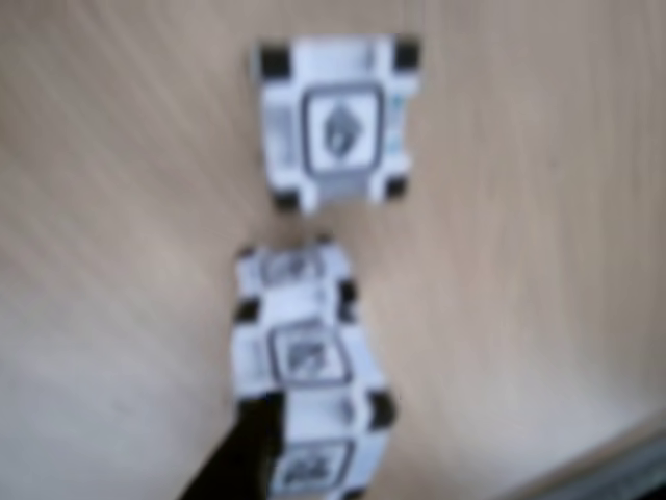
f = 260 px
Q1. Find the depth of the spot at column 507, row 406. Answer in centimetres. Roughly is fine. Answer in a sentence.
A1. The spot at column 507, row 406 sits 21 cm from the camera.

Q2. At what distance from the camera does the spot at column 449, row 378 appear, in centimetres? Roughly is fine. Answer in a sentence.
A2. The spot at column 449, row 378 sits 20 cm from the camera.

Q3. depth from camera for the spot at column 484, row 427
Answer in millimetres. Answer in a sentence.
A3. From where the picture was taken, the spot at column 484, row 427 is about 220 mm away.

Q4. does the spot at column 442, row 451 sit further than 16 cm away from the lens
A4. yes

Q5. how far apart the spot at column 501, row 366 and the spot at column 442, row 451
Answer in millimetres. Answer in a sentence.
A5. From the spot at column 501, row 366 to the spot at column 442, row 451 it is 108 mm.

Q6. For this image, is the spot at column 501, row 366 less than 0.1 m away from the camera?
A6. no

